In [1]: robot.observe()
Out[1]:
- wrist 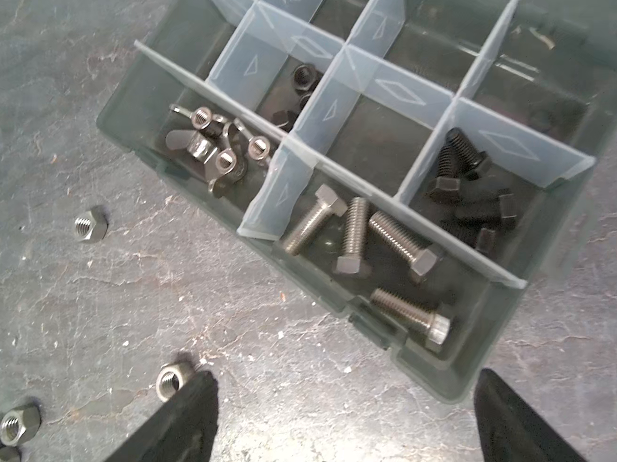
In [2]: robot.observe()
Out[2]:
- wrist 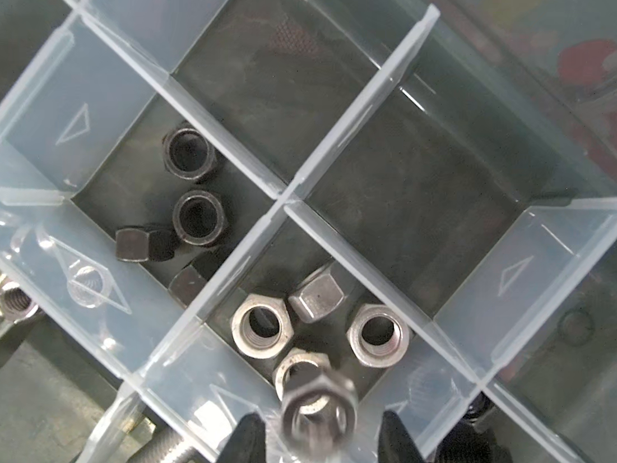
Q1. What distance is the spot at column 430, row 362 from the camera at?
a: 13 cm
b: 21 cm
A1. a

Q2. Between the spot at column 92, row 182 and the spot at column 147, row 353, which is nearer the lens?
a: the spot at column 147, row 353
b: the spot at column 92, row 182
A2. a

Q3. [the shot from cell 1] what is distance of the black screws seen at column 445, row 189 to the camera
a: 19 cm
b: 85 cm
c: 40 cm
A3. a

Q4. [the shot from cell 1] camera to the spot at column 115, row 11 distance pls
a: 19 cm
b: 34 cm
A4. b

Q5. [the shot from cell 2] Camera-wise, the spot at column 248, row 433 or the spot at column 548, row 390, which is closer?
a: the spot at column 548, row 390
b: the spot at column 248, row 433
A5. b

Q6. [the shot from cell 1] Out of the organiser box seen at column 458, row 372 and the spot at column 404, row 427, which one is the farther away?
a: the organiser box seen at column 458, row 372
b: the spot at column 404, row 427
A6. b

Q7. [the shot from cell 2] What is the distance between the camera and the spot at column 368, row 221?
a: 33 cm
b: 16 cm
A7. b

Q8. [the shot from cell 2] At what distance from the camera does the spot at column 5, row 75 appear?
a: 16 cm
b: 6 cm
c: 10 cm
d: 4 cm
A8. a

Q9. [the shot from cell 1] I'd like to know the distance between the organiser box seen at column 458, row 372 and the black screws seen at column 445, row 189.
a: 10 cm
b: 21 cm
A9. a

